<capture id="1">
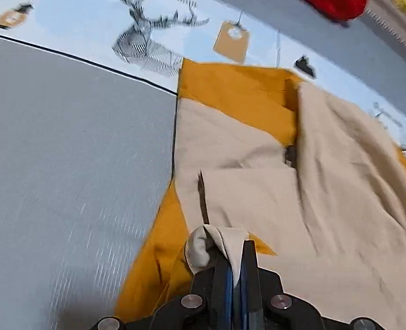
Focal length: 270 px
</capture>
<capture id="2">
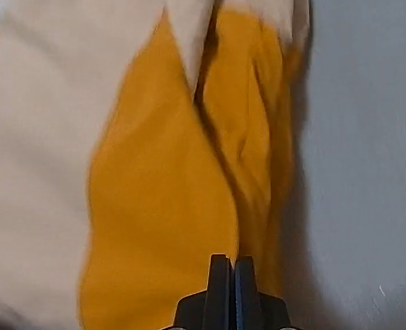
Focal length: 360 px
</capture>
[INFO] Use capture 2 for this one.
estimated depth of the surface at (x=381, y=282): 0.204 m
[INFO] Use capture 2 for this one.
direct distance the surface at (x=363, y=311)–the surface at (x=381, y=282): 0.023 m
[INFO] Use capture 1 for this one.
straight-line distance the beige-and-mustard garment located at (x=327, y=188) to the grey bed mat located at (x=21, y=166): 0.374 m
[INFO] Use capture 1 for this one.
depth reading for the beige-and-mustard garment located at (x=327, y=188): 0.323 m
